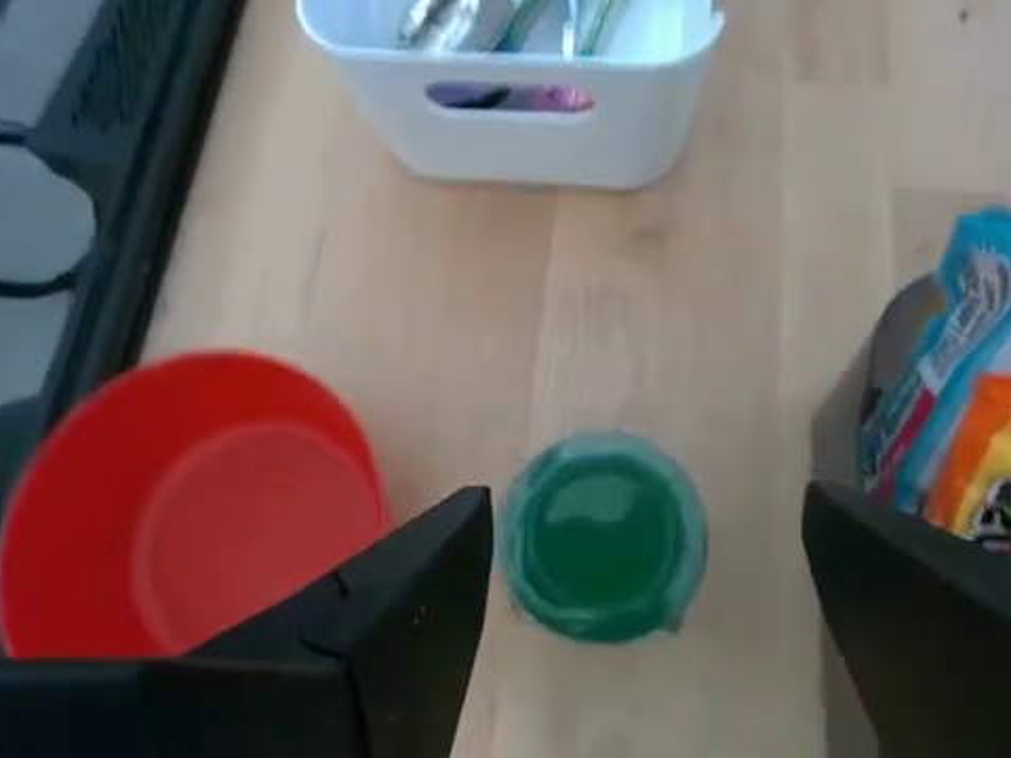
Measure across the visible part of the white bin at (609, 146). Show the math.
Actual size ≈ 11.7 cm
Edges: (354, 94), (698, 94)
Size in the image = 698 - 354 = 344 px
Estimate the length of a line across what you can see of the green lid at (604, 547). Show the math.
Actual size ≈ 4.2 cm
Edges: (604, 434), (604, 641)
Size in the image = 641 - 434 = 207 px
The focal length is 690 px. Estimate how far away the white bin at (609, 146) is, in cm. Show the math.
Distance = focal length × actual size / size in the image = 690 × 11.7 / 344 = 23.5 cm
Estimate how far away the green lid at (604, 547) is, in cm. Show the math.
Distance = focal length × actual size / size in the image = 690 × 4.2 / 207 = 14.0 cm
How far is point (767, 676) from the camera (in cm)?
22.9
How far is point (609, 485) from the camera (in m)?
0.144
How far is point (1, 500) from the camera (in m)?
0.247
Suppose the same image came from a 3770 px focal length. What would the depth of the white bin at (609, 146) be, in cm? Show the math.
Distance = focal length × actual size / size in the image = 3770 × 11.7 / 344 = 128.2 cm
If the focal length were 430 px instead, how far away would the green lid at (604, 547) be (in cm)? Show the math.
Distance = focal length × actual size / size in the image = 430 × 4.2 / 207 = 8.7 cm
